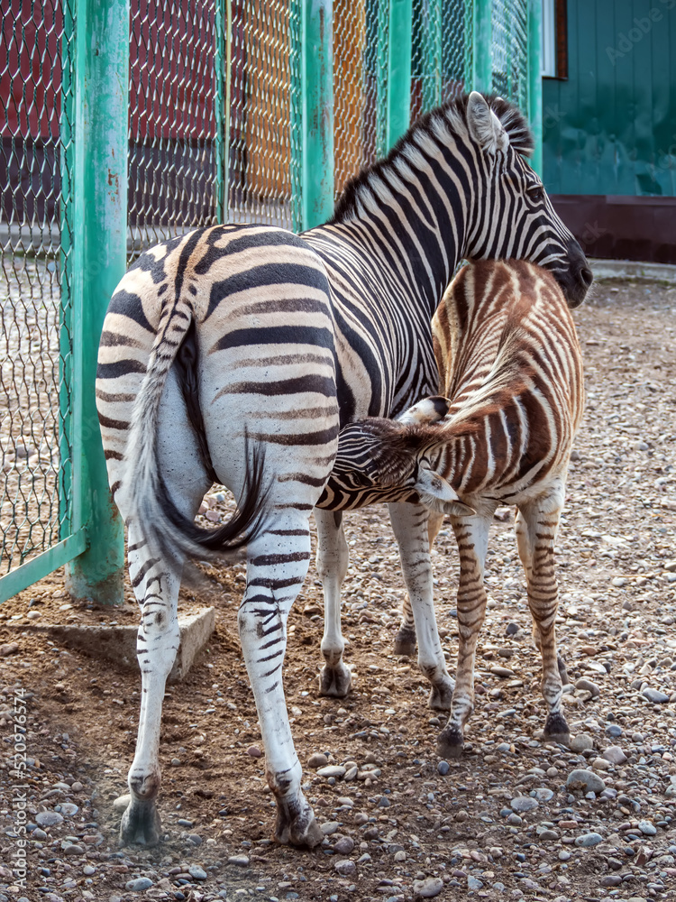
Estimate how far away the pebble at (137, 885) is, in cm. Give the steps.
Edges: (125, 888), (152, 881)
Real size ≈ 8.0 cm
Size in pixels = √((152 − 125)² + (888 − 881)²) = 28 px
Focal length ≈ 940 px
Depth = focal length × real size / size in pixels = 940 × 8.0 / 28 = 268.6 cm
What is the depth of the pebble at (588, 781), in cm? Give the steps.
Edges: (566, 778), (605, 787)
Real size ≈ 14.8 cm
Size in pixels = √((605 − 566)² + (787 − 778)²) = 40 px
Depth = focal length × real size / size in pixels = 940 × 14.8 / 40 = 347.8 cm
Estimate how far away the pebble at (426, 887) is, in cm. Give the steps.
Edges: (412, 888), (443, 886)
Real size ≈ 9.3 cm
Size in pixels = √((443 − 412)² + (888 − 886)²) = 31 px
Depth = focal length × real size / size in pixels = 940 × 9.3 / 31 = 282.0 cm
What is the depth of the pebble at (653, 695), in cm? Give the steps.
Edges: (643, 690), (667, 702)
Real size ≈ 11.9 cm
Size in pixels = √((667 − 643)² + (702 − 690)²) = 27 px
Depth = focal length × real size / size in pixels = 940 × 11.9 / 27 = 414.3 cm
